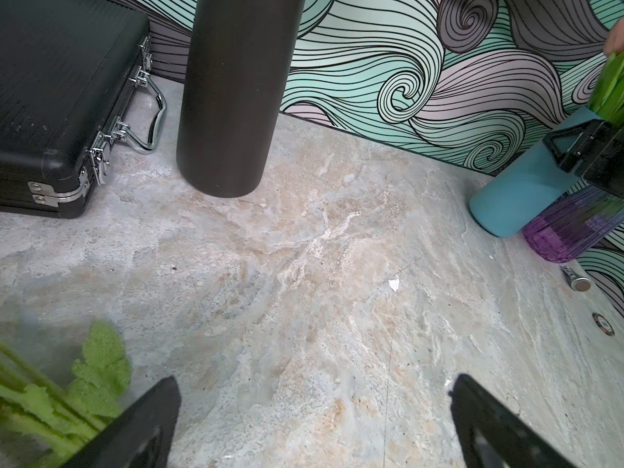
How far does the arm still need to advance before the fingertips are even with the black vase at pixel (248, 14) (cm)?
Approx. 18.7 cm.
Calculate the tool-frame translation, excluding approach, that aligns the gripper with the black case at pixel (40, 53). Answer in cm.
Aligning the claw with the black case at pixel (40, 53) in gripper coordinates takes 26.0 cm to the left and 11.1 cm up.
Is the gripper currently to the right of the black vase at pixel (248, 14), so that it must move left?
yes
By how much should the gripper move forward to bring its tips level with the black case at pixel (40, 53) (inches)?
The black case at pixel (40, 53) is 9.4 in ahead.
